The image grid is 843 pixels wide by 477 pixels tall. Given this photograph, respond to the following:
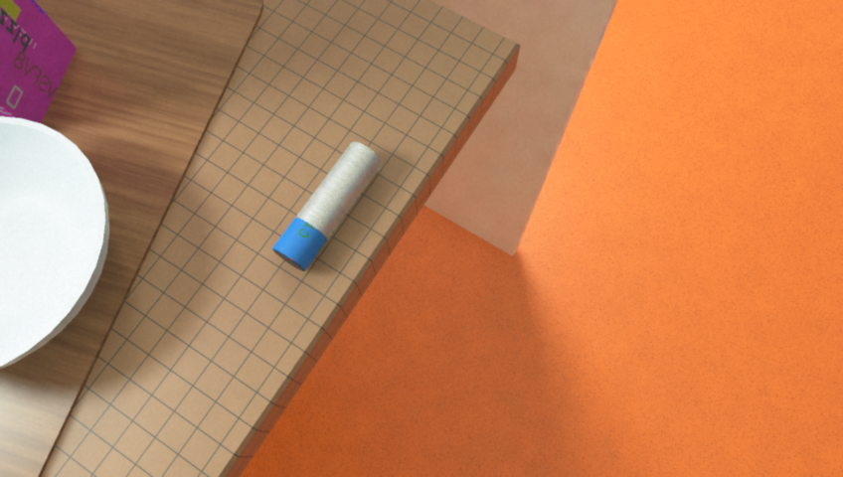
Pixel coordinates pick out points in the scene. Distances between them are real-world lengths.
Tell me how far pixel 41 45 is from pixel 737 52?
4.423 ft

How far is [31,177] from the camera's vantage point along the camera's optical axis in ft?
0.99

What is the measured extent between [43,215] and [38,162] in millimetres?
25

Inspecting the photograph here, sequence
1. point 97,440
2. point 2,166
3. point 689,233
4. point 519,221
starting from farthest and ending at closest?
1. point 689,233
2. point 519,221
3. point 2,166
4. point 97,440

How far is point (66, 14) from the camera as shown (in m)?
0.34

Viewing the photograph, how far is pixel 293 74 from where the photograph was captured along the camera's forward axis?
13.07 inches

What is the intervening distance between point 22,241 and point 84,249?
32 mm

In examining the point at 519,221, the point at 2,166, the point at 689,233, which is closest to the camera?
the point at 2,166

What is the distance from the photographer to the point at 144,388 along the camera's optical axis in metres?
0.28

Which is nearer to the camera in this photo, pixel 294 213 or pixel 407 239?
pixel 294 213

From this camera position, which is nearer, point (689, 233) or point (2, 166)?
point (2, 166)

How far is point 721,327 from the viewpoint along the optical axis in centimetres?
112.1

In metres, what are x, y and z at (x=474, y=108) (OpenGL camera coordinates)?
(0.028, 0.068, -0.324)

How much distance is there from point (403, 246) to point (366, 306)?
0.13 m

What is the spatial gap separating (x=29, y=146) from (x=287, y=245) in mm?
133

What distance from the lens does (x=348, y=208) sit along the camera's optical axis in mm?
295

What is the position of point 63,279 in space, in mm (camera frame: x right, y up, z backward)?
(-167, -19, -290)

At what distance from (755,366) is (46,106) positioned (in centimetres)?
114.0

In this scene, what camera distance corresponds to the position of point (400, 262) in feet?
3.85

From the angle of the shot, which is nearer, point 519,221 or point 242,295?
point 242,295

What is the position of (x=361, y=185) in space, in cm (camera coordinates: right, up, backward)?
(-2.9, 2.5, -29.6)

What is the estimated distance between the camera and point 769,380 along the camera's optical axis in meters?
1.09

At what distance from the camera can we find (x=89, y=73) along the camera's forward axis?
33.2cm
